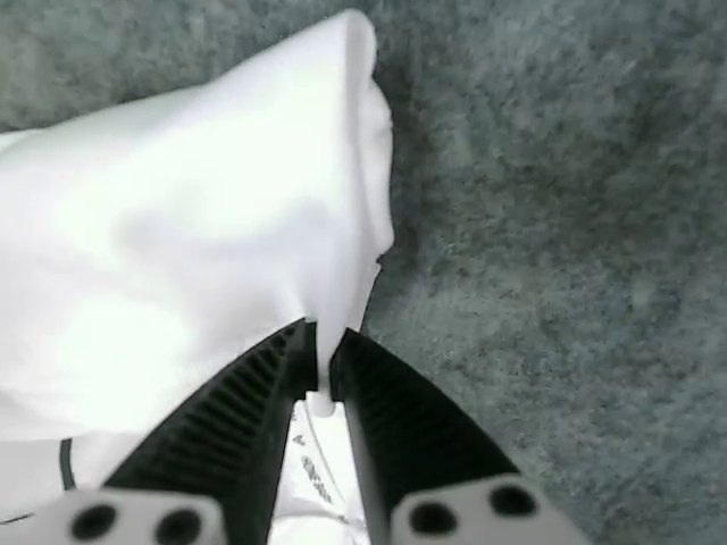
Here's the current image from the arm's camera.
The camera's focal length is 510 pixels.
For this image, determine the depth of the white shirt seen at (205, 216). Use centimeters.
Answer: 11.5 cm.
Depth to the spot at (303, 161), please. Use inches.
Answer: 4.2 in.
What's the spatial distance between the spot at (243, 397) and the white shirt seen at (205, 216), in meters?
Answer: 0.041 m.
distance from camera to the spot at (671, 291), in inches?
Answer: 5.0 in.
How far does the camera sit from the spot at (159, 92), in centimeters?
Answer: 10.5 cm.
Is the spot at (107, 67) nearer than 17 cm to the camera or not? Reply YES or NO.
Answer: YES.
